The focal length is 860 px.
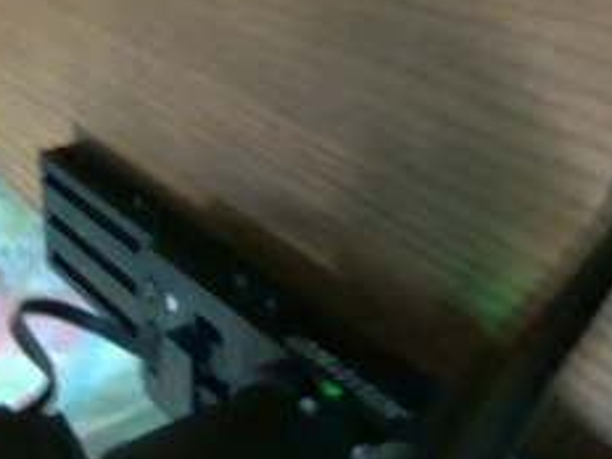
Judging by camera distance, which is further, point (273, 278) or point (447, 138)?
point (273, 278)

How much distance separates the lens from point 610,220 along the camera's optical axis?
19.3cm

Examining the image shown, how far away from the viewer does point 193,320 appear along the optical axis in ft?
0.939

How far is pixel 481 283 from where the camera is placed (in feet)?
0.739

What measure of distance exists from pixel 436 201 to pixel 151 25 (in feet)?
0.466

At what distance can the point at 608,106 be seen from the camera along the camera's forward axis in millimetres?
187

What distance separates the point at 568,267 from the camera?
20.4 centimetres

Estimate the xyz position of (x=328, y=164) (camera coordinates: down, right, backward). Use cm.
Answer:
(-1.9, 0.6, -25.8)

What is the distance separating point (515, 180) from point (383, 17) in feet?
0.182

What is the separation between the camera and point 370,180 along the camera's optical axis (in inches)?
9.74

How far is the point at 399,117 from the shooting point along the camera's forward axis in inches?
9.13

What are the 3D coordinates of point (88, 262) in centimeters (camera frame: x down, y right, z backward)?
(1.4, -9.5, -36.6)

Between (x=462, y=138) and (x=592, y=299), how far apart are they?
0.049 metres

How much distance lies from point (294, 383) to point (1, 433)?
8.6 centimetres

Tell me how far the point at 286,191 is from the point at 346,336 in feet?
0.167

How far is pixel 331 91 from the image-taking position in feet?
0.820

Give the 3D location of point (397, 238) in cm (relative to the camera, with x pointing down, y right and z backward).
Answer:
(0.3, 2.5, -24.5)

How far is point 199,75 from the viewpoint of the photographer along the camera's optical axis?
0.983ft

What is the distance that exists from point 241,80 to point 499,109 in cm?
10.2
